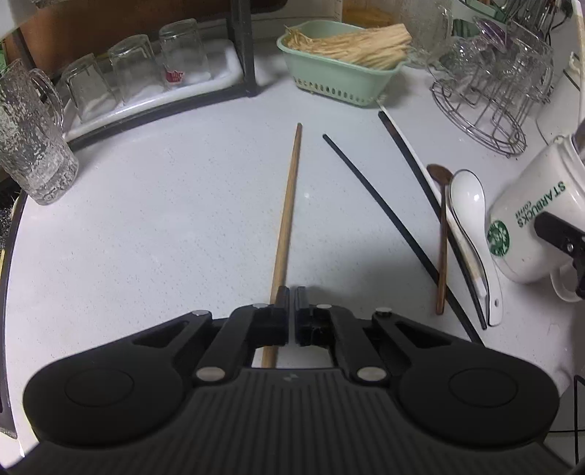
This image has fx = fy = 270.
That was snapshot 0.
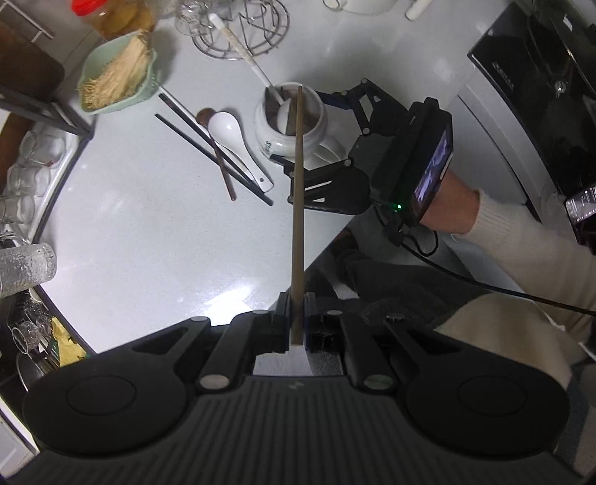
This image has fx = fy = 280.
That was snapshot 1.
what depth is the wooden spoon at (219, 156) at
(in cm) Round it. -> 39 centimetres
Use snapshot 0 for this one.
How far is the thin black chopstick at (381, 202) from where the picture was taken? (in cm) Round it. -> 22 centimetres
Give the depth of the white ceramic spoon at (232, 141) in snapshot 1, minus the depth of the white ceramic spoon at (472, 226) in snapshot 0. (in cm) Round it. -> 18 centimetres
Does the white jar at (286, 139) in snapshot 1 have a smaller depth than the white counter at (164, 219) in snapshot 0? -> Nope
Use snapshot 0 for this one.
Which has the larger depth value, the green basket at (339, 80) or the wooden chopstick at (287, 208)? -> The green basket
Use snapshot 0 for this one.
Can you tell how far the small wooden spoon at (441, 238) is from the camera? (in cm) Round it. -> 20 centimetres
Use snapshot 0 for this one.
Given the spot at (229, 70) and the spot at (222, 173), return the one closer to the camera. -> The spot at (222, 173)
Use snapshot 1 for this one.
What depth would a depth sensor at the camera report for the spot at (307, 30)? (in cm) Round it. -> 39 centimetres
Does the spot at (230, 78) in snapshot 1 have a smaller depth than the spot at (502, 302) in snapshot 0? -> Nope
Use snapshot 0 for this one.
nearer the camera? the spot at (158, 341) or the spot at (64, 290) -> The spot at (158, 341)
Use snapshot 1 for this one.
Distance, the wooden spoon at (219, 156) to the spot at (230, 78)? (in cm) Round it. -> 13 centimetres
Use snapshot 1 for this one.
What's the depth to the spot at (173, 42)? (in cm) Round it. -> 37 centimetres
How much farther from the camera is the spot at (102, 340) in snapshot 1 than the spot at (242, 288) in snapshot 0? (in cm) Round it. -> 21 centimetres
